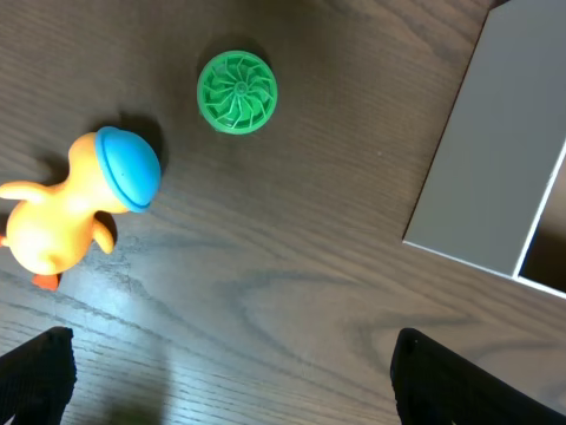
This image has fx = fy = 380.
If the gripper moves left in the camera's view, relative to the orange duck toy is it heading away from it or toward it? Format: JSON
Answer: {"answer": "toward it"}
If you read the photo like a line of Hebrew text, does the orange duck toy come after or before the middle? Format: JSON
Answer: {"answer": "after"}
